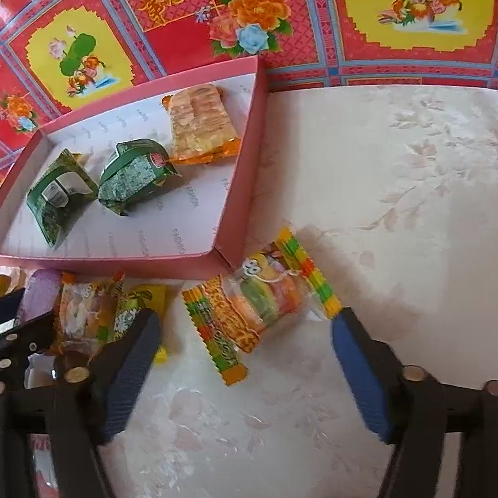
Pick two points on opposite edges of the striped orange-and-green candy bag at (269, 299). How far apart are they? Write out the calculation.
Physical size: about 5.8 cm
Opposite edges: (203, 341), (318, 269)
Size in pixels = sqrt((318 - 203)^2 + (341 - 269)^2) = 136 px
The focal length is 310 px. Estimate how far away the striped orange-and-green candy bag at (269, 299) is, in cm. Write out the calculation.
Distance from the camera = focal length * physical size / size in pixels = 310 * 5.8 / 136 = 13.2 cm
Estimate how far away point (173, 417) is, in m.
0.12
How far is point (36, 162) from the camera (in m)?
0.29
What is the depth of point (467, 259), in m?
0.12
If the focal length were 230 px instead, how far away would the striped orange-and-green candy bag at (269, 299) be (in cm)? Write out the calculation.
Distance from the camera = focal length * physical size / size in pixels = 230 * 5.8 / 136 = 9.8 cm
